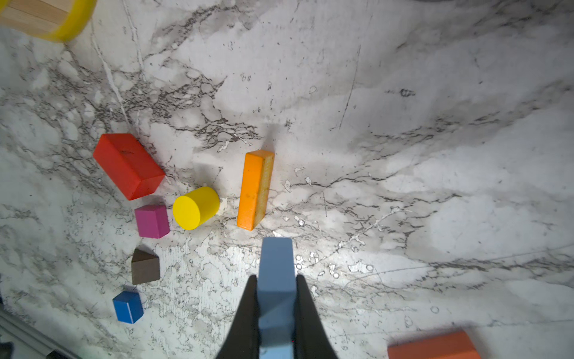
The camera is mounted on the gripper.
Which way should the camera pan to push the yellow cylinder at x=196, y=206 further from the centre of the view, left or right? Right.
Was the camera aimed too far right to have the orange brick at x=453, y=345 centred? No.
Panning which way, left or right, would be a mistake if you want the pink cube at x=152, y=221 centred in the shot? Right.
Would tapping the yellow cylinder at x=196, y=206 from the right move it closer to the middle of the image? No.
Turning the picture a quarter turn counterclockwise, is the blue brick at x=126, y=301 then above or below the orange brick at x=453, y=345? Below.
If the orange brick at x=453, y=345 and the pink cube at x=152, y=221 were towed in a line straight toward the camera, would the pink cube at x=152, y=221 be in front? No.
